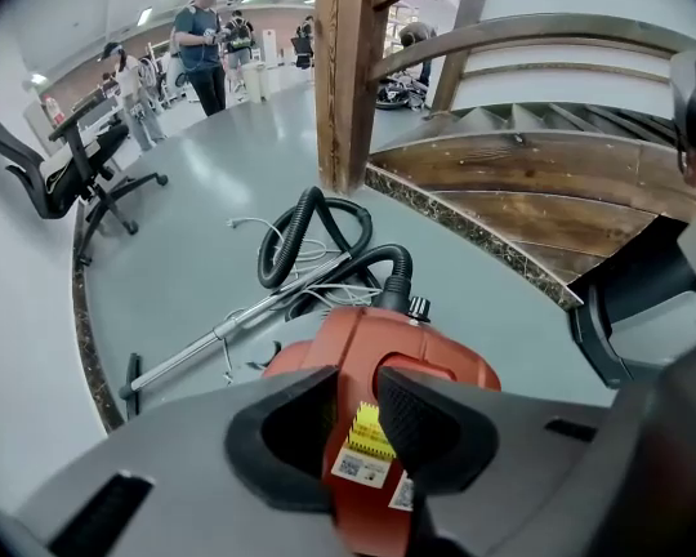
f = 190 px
depth to point column 187, row 205	762 millimetres.
farthest of point column 293, row 204 and point column 379, row 130	Point column 379, row 130.
depth to the vacuum @ column 424, row 351	120 millimetres.
